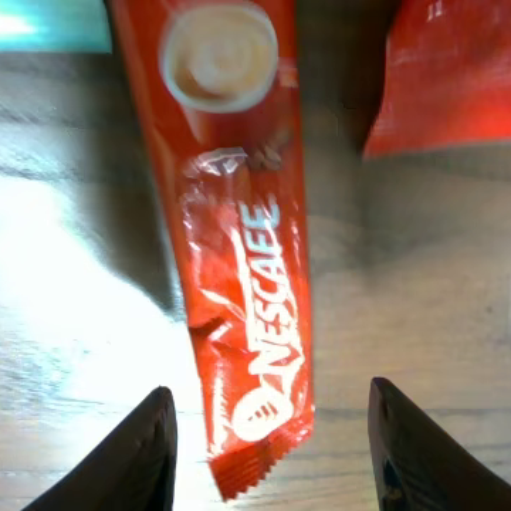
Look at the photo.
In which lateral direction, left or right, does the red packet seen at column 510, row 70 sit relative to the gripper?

right

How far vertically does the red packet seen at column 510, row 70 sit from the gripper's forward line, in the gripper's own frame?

up 6.7 centimetres

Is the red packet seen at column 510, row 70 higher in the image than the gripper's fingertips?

yes

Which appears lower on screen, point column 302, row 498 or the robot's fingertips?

point column 302, row 498

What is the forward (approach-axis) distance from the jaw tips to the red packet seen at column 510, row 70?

1.4 centimetres

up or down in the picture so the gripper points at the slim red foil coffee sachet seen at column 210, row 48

up

